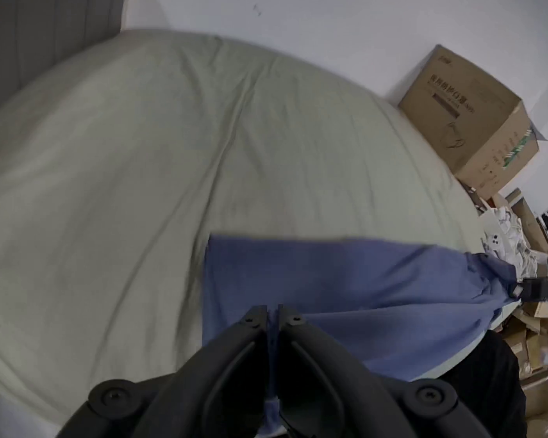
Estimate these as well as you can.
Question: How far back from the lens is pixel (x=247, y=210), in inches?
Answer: 9.1

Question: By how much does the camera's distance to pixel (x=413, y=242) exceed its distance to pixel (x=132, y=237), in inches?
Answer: 5.9

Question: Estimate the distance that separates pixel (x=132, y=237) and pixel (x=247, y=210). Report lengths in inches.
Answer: 4.6

